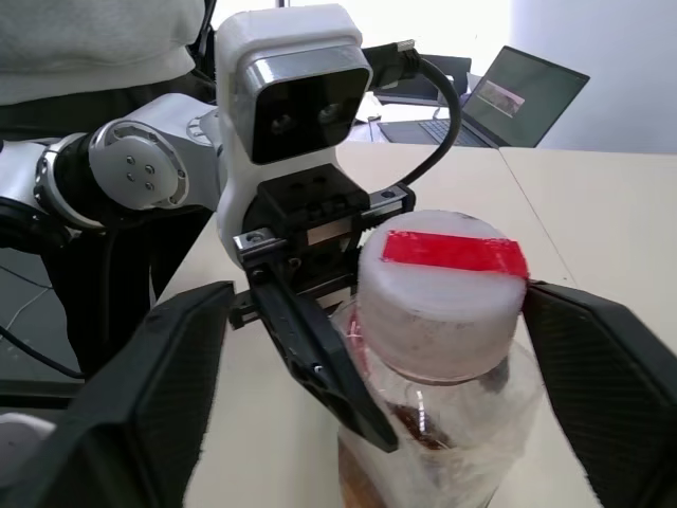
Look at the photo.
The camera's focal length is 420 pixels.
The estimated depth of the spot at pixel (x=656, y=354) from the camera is 64 millimeters.
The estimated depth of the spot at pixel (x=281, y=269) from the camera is 161 millimeters.
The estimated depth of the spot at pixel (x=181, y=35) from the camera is 526 millimeters.
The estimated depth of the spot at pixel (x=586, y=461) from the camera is 74 millimeters.
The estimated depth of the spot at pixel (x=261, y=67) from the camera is 120 millimeters.
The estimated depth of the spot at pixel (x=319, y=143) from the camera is 155 millimeters.
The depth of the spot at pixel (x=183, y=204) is 262 millimeters.
